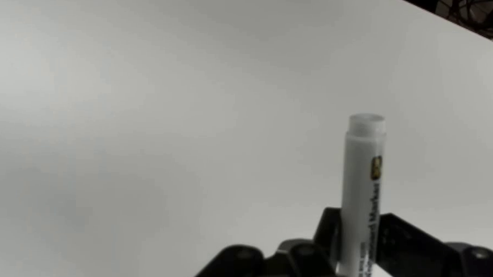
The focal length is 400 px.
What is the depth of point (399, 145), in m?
0.373
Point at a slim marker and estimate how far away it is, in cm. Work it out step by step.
Location: (362, 196)
Opposite edges: (341, 207), (379, 210)
Span in the image = √((379 - 341)² + (210 - 207)²) = 38 px
Real span ≈ 1.4 cm
Distance from the camera = focal length × real span / span in the image = 400 × 1.4 / 38 = 14.7 cm
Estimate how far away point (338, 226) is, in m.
0.152
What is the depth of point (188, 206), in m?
0.322
